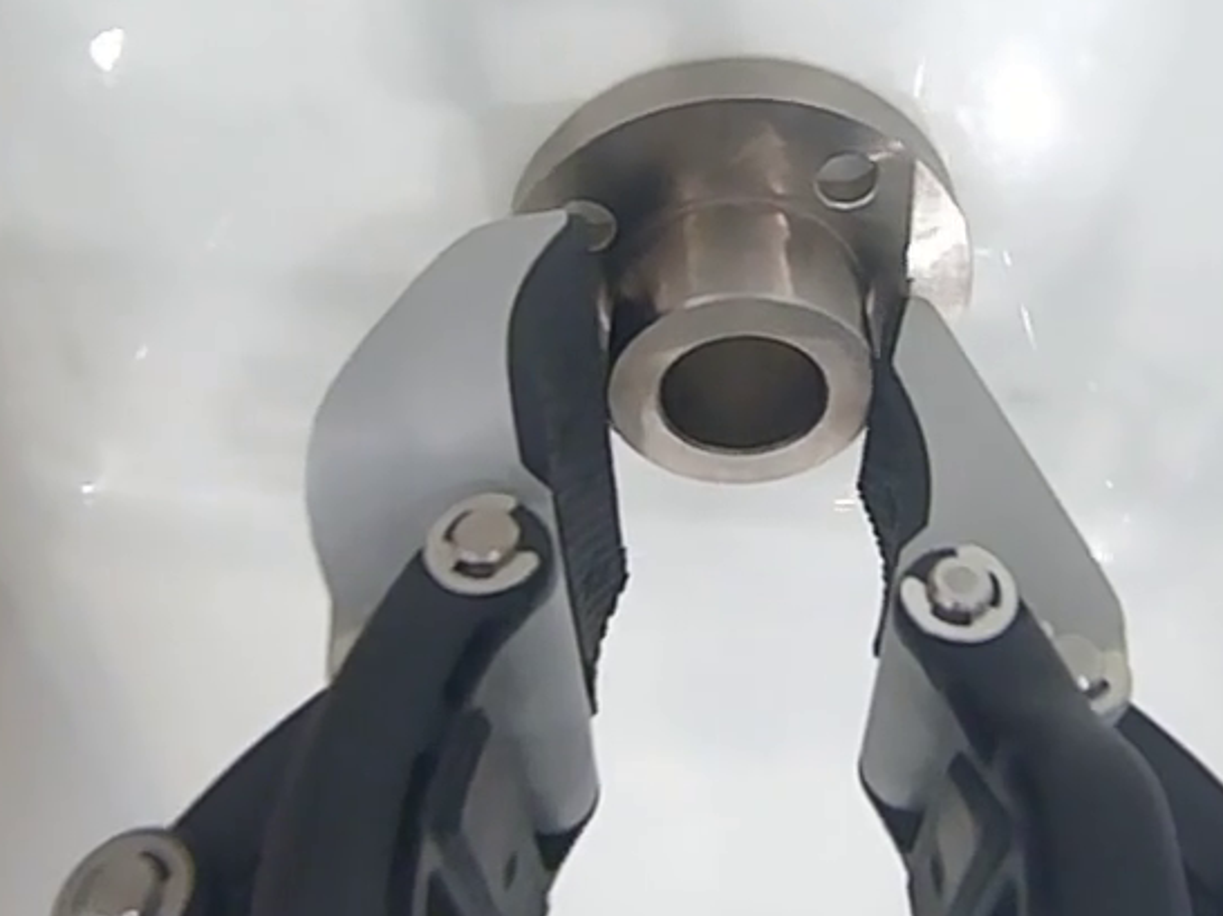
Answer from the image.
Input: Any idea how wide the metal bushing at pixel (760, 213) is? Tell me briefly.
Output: Around 41 mm across.
